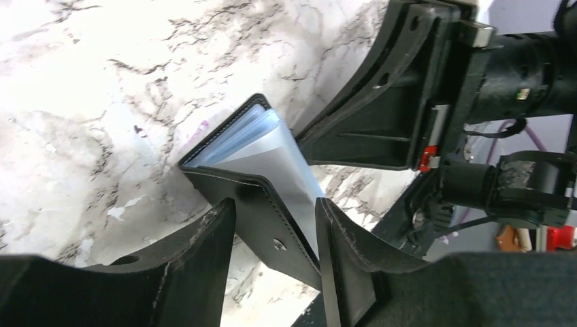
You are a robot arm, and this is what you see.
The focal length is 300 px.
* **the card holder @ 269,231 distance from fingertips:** 24 mm.
